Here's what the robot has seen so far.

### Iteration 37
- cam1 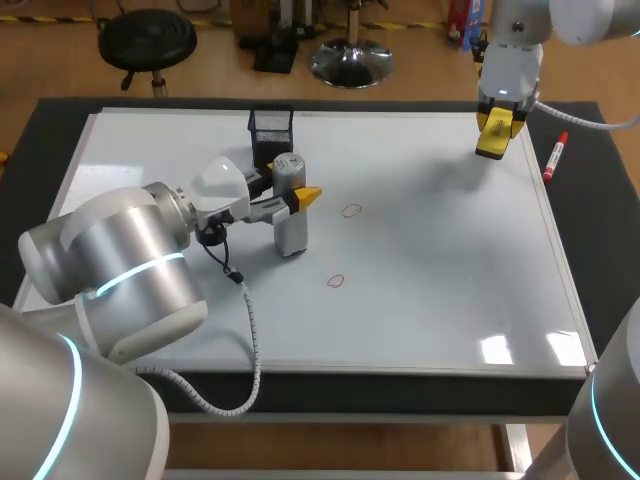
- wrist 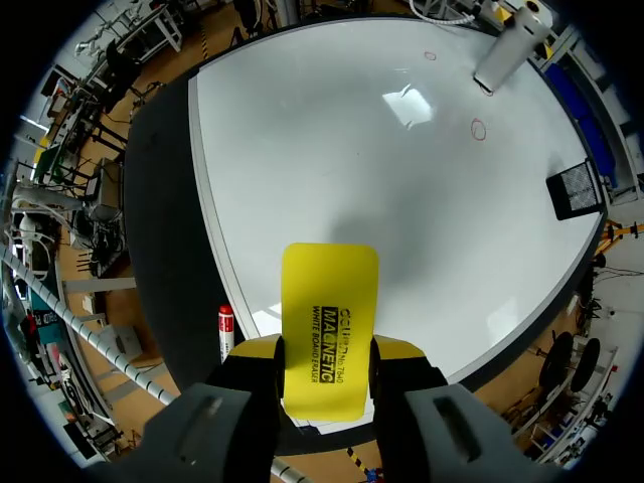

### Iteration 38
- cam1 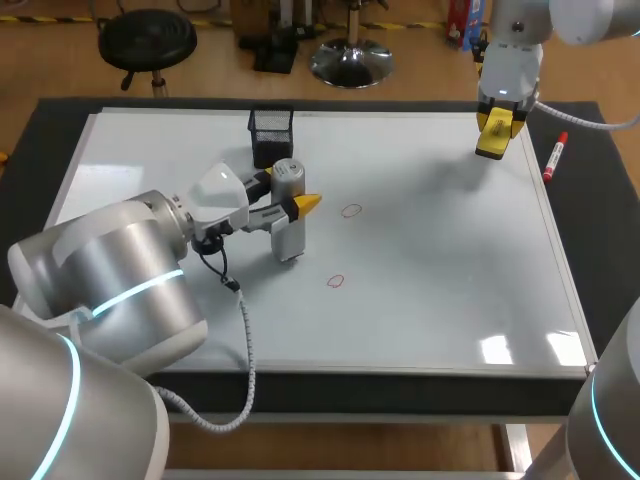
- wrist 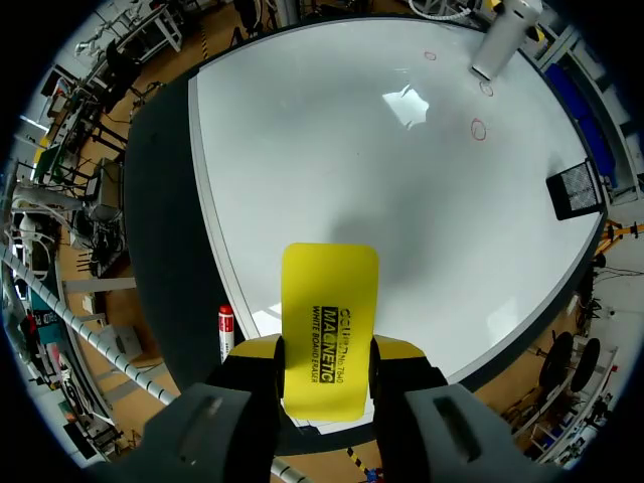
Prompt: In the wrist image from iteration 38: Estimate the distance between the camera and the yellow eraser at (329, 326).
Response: roughly 93 mm

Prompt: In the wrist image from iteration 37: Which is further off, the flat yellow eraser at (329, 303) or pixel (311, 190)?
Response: pixel (311, 190)

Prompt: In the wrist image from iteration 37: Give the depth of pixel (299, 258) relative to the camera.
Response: roughly 98 mm

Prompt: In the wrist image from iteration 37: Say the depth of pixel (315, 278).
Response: roughly 97 mm

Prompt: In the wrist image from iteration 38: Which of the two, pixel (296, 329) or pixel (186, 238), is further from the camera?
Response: pixel (186, 238)

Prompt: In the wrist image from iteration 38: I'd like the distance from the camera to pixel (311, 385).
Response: roughly 91 mm

